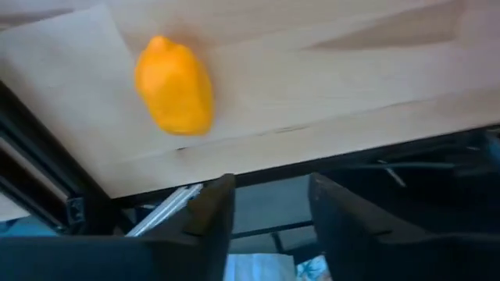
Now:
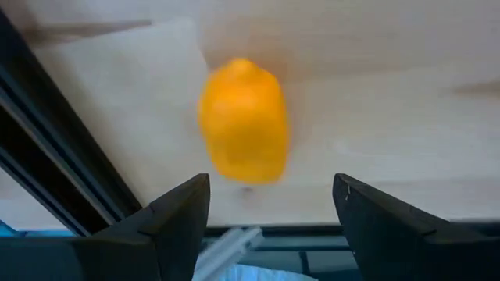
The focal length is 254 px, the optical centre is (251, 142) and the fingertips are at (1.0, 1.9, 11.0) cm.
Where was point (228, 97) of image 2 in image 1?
[153, 69]
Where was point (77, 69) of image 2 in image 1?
[11, 55]
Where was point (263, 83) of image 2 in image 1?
[177, 54]
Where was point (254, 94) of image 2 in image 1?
[172, 64]
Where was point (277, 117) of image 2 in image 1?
[196, 81]
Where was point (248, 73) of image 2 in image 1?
[162, 48]
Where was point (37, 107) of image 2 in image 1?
out of view
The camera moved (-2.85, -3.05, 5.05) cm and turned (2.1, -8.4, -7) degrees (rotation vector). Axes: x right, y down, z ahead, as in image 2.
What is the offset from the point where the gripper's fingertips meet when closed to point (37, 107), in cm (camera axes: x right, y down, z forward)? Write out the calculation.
In image 1: out of view, so can't triangulate
Depth by eye: about 16.9 cm
Right of the camera: about -14.5 cm
Down from the camera: about -2.4 cm
From the fingertips = (right, down, depth) - fingertips = (-14.5, -2.4, 16.9) - (1.0, 1.9, 11.0) = (-15.5, -4.3, 5.9) cm
If I closed now, would that point be between the fingertips? no
